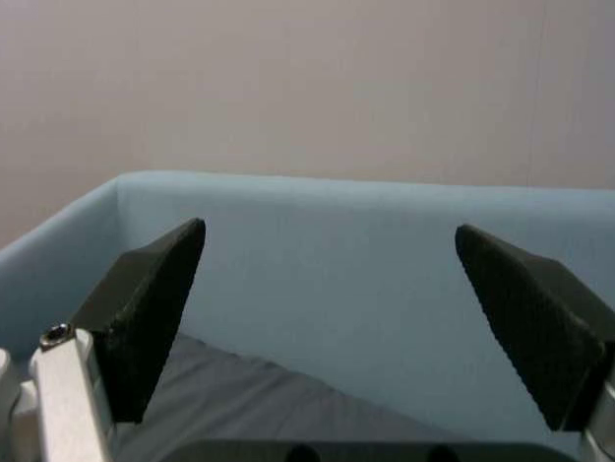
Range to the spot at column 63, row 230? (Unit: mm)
~947 millimetres.
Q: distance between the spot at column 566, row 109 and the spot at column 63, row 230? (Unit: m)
~1.302 metres.
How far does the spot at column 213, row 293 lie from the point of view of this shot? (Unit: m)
~0.946 metres.
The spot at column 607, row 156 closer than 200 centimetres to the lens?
Yep.
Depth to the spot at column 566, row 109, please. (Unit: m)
~0.631 metres.
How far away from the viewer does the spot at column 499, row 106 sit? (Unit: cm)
~67.7 centimetres.
